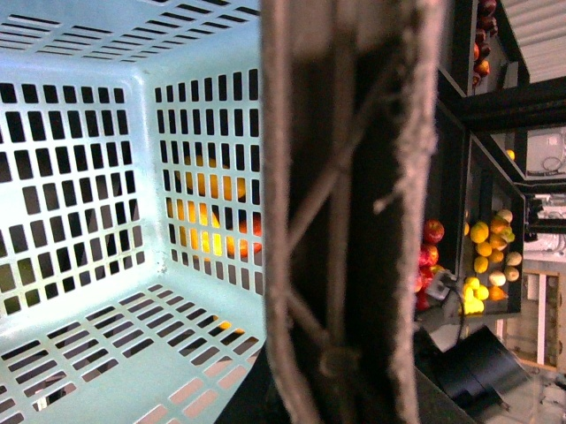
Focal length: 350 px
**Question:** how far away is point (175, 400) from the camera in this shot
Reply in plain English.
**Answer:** It's 23.0 cm away.

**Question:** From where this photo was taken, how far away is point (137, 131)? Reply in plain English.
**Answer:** I'd say 32.1 cm.

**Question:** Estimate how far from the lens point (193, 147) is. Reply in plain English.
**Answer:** 30.4 cm, roughly.

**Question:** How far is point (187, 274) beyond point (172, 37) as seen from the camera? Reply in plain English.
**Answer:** Point (187, 274) sits 12.1 cm further back.

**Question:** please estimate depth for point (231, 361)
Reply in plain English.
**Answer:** Depth: 26.0 cm.

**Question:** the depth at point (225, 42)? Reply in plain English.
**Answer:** That's 24.9 cm.

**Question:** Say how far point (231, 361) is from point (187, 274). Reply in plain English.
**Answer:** Roughly 11.7 cm in a straight line.

